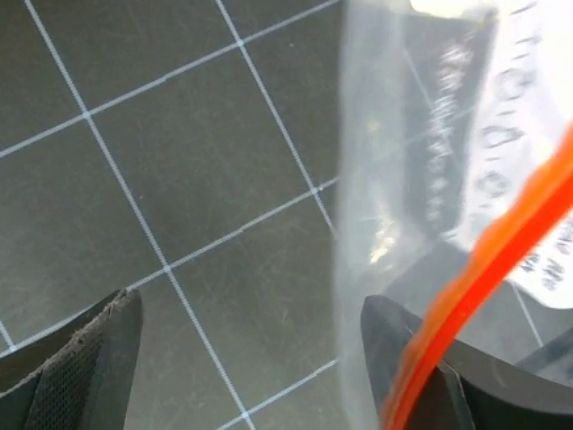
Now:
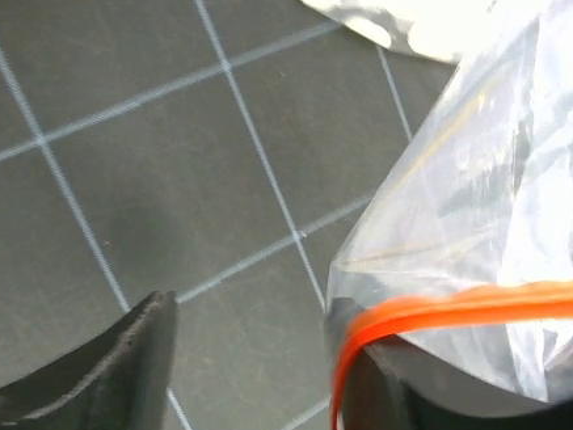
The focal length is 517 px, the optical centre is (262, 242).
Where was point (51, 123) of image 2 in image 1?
[94, 101]
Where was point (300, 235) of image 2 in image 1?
[317, 189]
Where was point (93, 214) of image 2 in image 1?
[130, 173]
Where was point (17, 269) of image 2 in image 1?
[70, 220]
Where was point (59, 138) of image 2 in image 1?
[100, 112]
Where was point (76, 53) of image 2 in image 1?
[112, 42]
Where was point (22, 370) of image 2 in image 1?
[75, 304]
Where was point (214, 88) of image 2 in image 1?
[229, 62]
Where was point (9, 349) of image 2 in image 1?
[64, 286]
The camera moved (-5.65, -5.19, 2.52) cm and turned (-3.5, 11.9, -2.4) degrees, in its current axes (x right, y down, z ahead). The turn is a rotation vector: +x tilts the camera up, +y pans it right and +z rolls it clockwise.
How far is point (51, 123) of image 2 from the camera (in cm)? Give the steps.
Same point in image 1: (94, 101)
Lens distortion: small
Without the rotation = (94, 101) rotated by (3.5, -11.9, 2.4) degrees = (-33, 41)
Parallax in x = -33 - 51 = -84 px
Pixels from centre = -33 - 262 = -295 px
Depth = (focal length × move right - pixels from centre × move ahead) / parallax = (517 × (-5.65) - (-295) × 2.52) / (-84) = (-2921.05 - (-743.4)) / (-84) = -2177.65 / (-84) = 25.9 cm
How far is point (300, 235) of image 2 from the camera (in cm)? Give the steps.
Same point in image 1: (317, 189)
Lens distortion: small
Without the rotation = (317, 189) rotated by (3.5, -11.9, 2.4) degrees = (212, 157)
Parallax in x = 212 - 300 = -88 px
Pixels from centre = 212 - 262 = -50 px
Depth = (focal length × move right - pixels from centre × move ahead) / parallax = (517 × (-5.65) - (-50) × 2.52) / (-88) = (-2921.05 - (-126)) / (-88) = -2795.05 / (-88) = 31.8 cm
